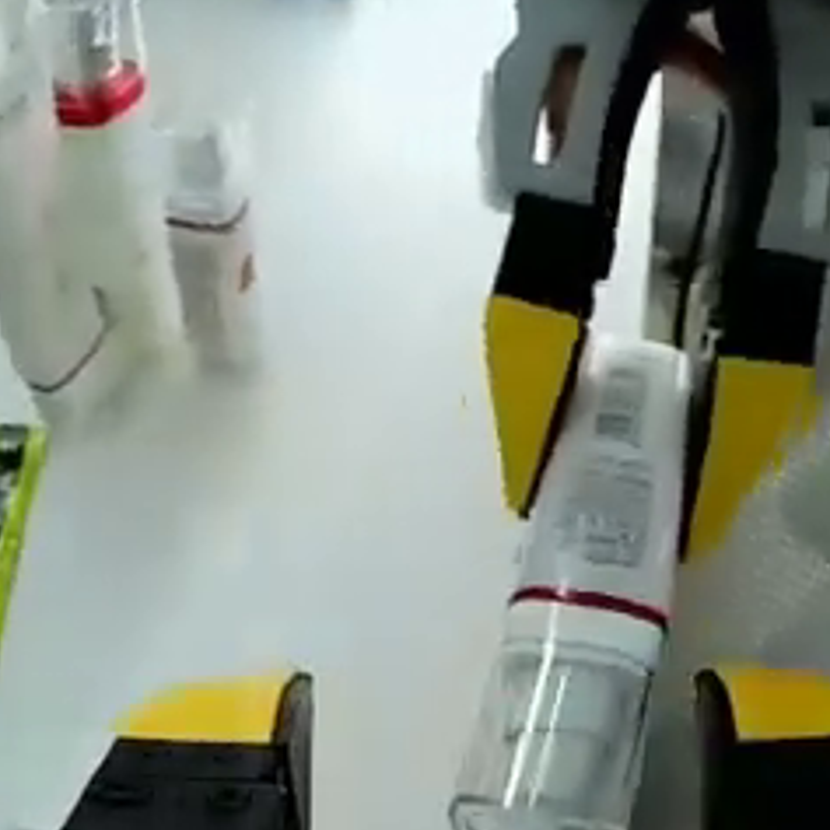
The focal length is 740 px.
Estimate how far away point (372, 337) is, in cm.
34.3
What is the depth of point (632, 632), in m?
0.114
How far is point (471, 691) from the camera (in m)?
0.233
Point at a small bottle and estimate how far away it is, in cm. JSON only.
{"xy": [555, 761], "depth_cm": 9.8}
